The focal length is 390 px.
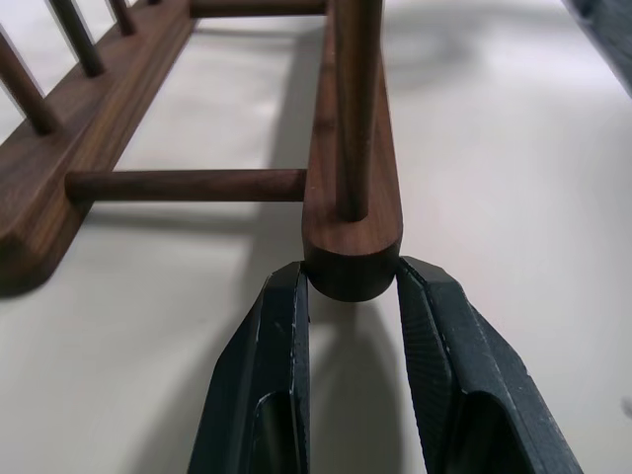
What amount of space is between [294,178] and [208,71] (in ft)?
0.399

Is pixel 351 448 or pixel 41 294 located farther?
pixel 41 294

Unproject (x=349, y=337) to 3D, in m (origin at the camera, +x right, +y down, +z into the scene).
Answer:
(0.009, 0.027, 0.106)

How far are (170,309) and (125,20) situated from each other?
15.1 centimetres

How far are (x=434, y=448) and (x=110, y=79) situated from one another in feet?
0.566

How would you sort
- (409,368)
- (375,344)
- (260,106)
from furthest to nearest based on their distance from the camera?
(260,106), (375,344), (409,368)

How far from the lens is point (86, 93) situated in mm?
150

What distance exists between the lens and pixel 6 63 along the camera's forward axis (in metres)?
0.115

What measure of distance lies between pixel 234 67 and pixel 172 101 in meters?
0.041

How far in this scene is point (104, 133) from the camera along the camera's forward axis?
146mm

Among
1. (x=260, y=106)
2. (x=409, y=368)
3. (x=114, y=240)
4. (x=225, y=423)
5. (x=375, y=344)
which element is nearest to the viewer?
(x=225, y=423)

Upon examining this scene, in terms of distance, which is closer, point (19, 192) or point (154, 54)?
point (19, 192)

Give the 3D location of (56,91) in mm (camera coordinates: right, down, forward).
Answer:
(-103, -58, 152)

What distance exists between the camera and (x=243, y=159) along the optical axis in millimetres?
156

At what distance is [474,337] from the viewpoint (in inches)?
2.61

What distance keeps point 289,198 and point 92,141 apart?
7.9 cm

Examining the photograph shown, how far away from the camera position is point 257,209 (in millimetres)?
135

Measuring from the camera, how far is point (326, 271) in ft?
0.302

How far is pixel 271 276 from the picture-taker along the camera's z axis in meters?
0.087

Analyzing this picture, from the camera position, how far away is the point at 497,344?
66 millimetres

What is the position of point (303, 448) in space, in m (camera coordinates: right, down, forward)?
(-0.002, 0.036, 0.066)

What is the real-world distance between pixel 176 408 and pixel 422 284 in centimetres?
6.5

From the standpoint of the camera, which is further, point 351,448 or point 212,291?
point 212,291
